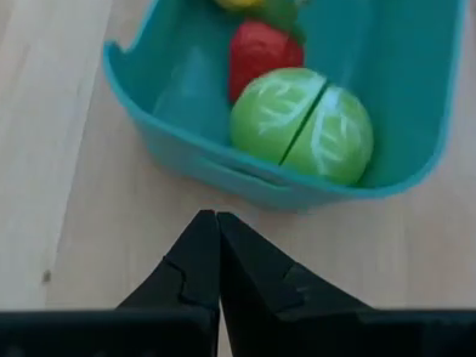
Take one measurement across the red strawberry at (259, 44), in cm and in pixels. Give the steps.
Real size ≈ 2.9 cm
Edges: (231, 42), (303, 49)
Size in the image = √((303 - 231)² + (49 - 42)²) = 72 px
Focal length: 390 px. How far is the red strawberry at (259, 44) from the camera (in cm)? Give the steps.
Depth = focal length · real size / size in the image = 390 · 2.9 / 72 = 15.7 cm
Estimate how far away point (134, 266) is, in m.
0.149
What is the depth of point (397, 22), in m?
0.173
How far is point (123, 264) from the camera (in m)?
0.149
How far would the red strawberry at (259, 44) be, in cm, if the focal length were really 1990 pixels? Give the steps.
Depth = focal length · real size / size in the image = 1990 · 2.9 / 72 = 80.2 cm
